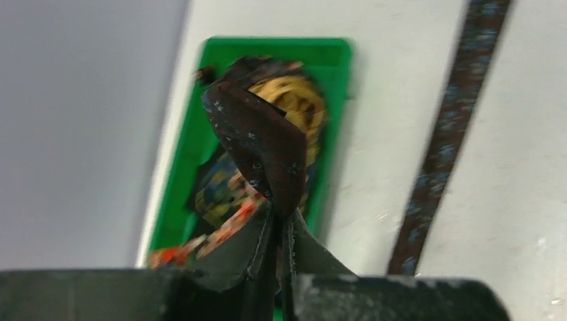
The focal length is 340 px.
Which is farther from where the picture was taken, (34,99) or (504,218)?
(34,99)

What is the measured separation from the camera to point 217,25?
0.630m

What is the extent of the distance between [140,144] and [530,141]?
0.572m

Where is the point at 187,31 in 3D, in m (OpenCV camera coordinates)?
(-0.182, -0.243, 0.659)

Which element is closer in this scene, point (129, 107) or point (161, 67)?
point (129, 107)

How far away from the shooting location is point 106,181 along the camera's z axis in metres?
0.545

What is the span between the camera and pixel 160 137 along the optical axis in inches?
25.06

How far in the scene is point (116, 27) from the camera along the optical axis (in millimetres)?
540

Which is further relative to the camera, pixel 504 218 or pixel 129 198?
pixel 129 198

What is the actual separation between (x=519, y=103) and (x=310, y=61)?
27.2cm

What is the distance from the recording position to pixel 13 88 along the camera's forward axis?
1.382ft

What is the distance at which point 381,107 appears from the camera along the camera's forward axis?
46.9 cm

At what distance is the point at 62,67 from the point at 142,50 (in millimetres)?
144

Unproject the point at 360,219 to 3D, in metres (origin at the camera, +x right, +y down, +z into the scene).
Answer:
(0.103, 0.078, 0.450)

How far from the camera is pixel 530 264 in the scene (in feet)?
1.187

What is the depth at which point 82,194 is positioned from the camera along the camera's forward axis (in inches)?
20.11

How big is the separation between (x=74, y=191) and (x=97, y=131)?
95 millimetres

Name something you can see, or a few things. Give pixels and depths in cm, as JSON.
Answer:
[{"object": "pinched fabric", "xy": [264, 143], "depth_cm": 11.5}]
